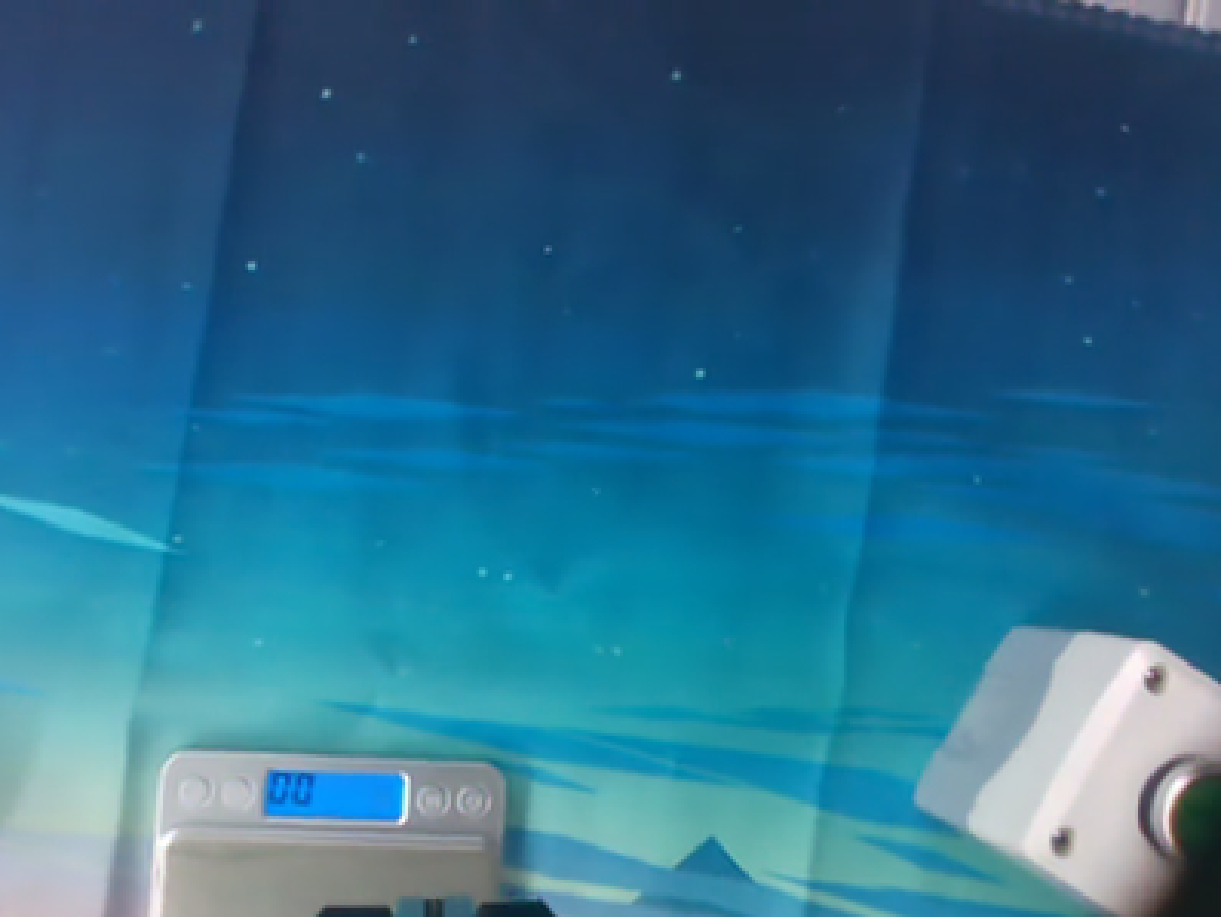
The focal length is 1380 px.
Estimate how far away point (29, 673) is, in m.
0.419
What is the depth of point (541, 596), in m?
0.437
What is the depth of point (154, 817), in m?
0.422
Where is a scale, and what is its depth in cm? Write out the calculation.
Location: (299, 832)
Endpoints: (154, 867), (501, 867)
Span in pixels = 501 - 154 = 347 px
Physical span ≈ 10.4 cm
Distance = focal length · physical span / span in pixels = 1380 · 10.4 / 347 = 41.4 cm
